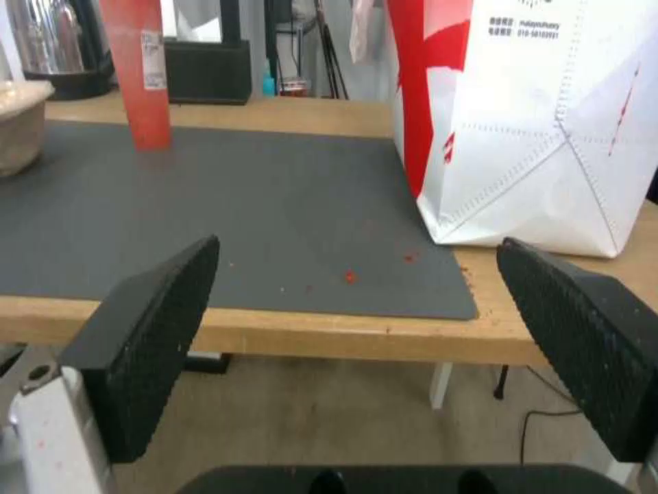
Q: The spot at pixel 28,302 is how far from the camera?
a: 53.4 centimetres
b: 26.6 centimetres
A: b
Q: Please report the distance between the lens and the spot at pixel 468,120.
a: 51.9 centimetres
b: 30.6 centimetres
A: b
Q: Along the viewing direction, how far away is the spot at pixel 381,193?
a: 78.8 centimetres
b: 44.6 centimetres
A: b
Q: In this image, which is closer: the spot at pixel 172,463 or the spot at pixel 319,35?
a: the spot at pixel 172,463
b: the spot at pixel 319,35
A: a
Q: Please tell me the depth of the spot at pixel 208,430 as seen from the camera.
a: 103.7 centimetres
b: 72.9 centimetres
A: a
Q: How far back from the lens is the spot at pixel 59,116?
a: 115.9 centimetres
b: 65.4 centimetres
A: b
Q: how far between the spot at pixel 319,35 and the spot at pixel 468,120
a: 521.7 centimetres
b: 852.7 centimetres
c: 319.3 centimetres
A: c
